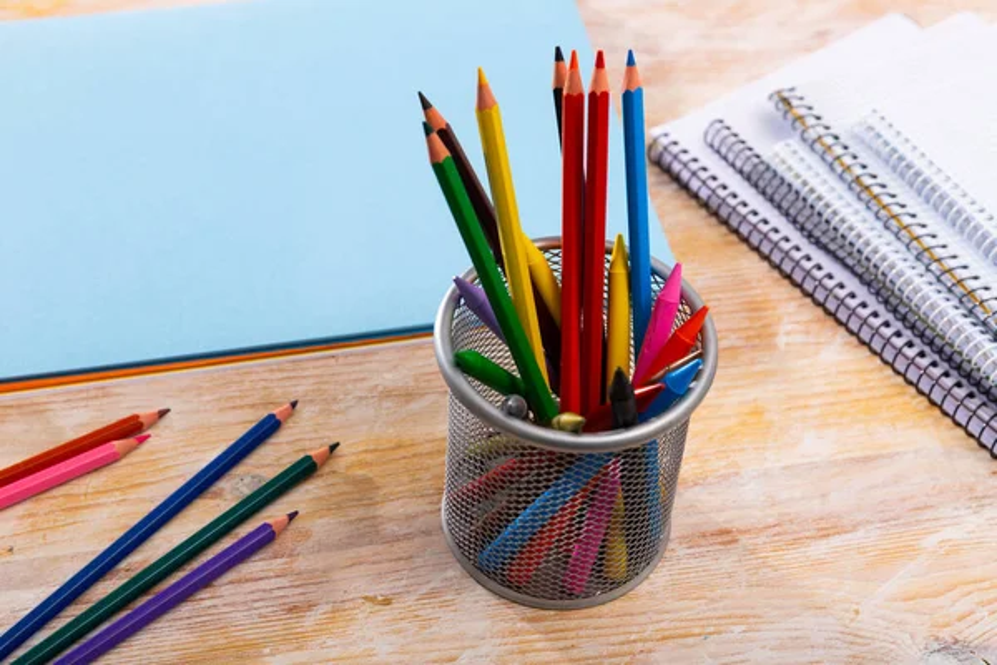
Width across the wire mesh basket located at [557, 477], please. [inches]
3.3

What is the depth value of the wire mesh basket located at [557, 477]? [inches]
22.7

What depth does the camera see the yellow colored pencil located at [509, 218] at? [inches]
21.9

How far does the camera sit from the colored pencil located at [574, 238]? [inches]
22.3

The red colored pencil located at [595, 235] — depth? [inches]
22.3

